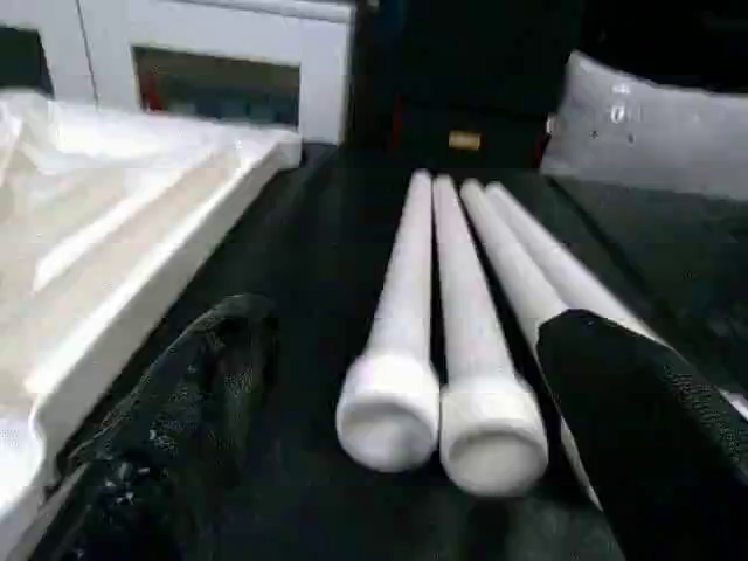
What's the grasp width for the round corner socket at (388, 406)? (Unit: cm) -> To fit around the round corner socket at (388, 406), the fingers should spread 5.1 centimetres.
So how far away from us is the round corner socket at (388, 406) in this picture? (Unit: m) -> The range from the camera to the round corner socket at (388, 406) is 0.226 metres.
